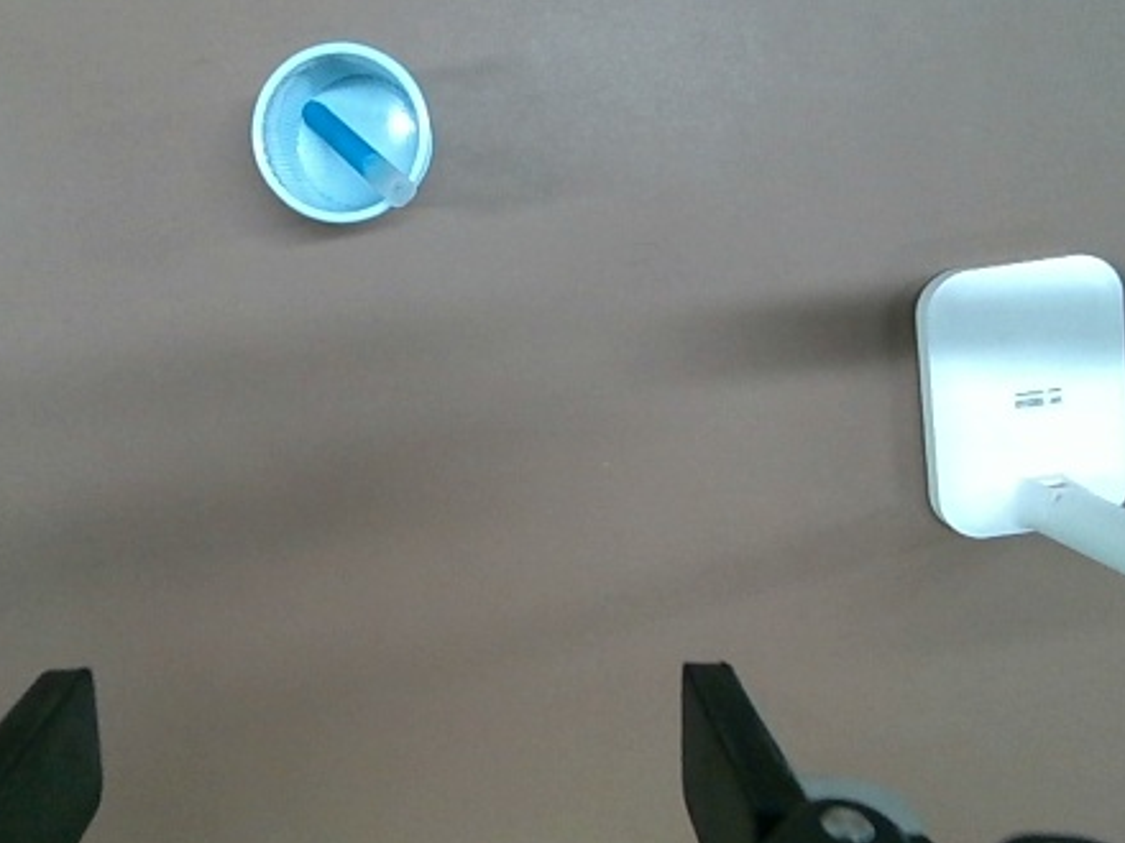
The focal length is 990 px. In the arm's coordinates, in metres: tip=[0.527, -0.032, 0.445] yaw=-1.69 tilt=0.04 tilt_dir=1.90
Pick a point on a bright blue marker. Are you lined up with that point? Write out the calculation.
Bright blue marker: pixel (356, 151)
Spot straight below the gripper: (456, 323)
Error right in the picture ≈ -0.054 m
Error up in the picture ≈ 0.103 m
Picture right, in the arm's axes = (cos(yaw), sin(yaw)) = (cos(-1.69), sin(-1.69)) = (-0.119, -0.993)
Picture up, in the arm's axes = (-sin(yaw), cos(yaw)) = (0.993, -0.119)
Move = error right × picture right + error up × picture up = -0.054 × (-0.119, -0.993) + 0.103 × (0.993, -0.119) = (0.109, 0.041) m
Target = tip + move = (0.527, -0.032) + (0.109, 0.041) = (0.636, 0.009) m
Length of the move = √(0.109² + 0.041²) = 0.116 m
Lined up (within 0.02 m)? 0.116 ≥ 0.02, so no
